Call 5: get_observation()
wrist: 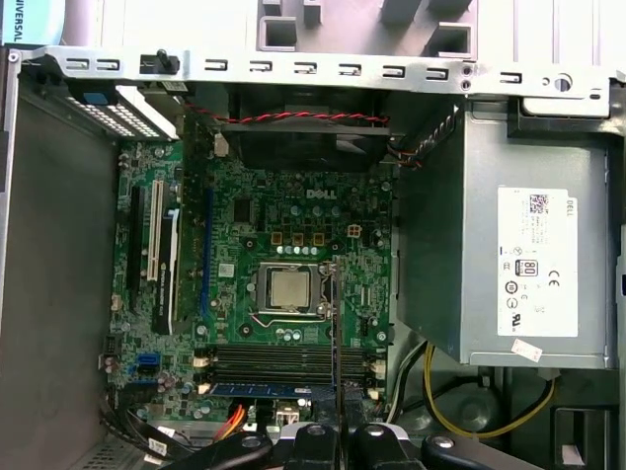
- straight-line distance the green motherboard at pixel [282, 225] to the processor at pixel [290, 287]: 5.5 cm
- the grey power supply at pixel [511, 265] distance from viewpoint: 20.5 cm
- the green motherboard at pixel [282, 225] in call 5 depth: 34.6 cm
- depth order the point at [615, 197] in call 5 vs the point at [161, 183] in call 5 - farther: The point at [161, 183] in call 5
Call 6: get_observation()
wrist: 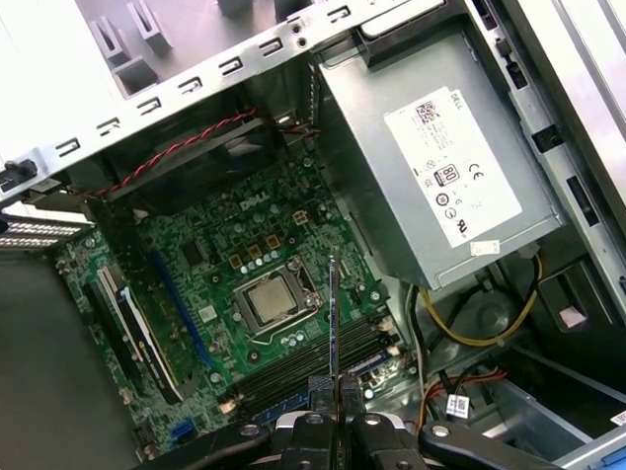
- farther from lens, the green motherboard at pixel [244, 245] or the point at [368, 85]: The green motherboard at pixel [244, 245]
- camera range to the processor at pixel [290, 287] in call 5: 33.8 cm
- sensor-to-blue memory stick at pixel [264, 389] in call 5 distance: 32.1 cm
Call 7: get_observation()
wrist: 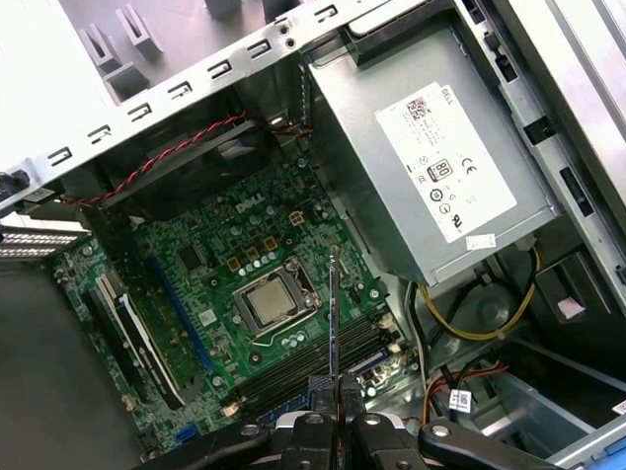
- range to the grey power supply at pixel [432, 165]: 20.5 cm
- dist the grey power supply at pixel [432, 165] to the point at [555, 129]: 6.2 cm
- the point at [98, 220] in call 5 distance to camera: 32.2 cm
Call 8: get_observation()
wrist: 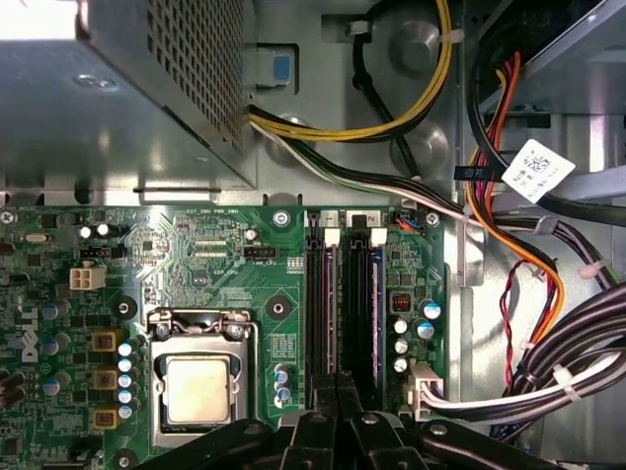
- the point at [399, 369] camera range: 17.7 cm
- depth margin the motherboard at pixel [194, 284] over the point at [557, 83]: 3.1 cm
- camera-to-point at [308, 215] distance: 18.3 cm
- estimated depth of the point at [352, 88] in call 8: 19.9 cm
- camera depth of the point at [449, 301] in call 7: 35.4 cm
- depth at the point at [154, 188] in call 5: 33.3 cm
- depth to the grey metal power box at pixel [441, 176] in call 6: 20.5 cm
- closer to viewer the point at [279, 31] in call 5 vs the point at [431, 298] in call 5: The point at [431, 298] in call 5
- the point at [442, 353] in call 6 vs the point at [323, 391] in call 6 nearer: The point at [323, 391] in call 6
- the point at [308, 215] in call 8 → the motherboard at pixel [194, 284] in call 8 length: 6.4 cm
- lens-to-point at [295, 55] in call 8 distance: 20.0 cm
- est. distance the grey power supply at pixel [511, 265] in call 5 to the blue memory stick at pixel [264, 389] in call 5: 21.7 cm
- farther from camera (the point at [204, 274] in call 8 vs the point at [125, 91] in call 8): The point at [204, 274] in call 8
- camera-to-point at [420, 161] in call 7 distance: 20.6 cm
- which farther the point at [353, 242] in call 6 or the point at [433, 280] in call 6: The point at [353, 242] in call 6
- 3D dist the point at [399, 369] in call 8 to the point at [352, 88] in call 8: 13.9 cm
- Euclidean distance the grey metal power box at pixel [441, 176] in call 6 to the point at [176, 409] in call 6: 29.2 cm
